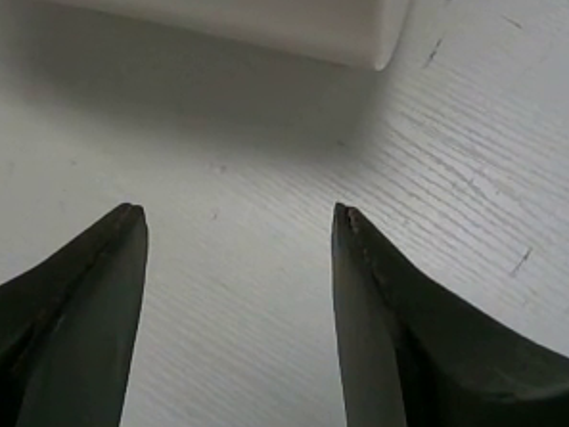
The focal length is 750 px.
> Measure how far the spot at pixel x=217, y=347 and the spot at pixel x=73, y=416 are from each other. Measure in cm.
That's roughly 25.4 cm.
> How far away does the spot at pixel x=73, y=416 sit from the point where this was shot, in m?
Looks like 0.099 m.
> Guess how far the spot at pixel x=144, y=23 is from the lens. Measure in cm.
Roughly 37.2 cm from the viewpoint.
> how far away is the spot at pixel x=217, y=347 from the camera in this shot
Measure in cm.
The depth is 35.1 cm.
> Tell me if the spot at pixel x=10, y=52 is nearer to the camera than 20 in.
Yes.
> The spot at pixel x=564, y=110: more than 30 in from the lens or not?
No.
